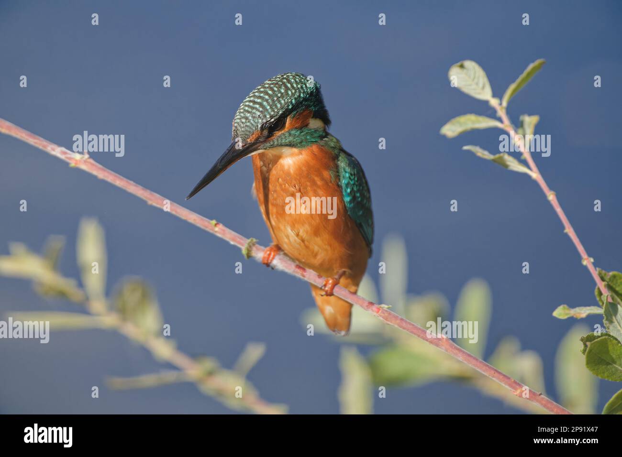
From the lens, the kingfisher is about 430 millimeters away.
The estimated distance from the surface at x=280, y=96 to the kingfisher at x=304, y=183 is 50 millimeters.
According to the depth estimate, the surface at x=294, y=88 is 408 millimeters from the camera.
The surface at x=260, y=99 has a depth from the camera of 393 millimeters.
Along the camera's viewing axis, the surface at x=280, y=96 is 400 millimeters out.
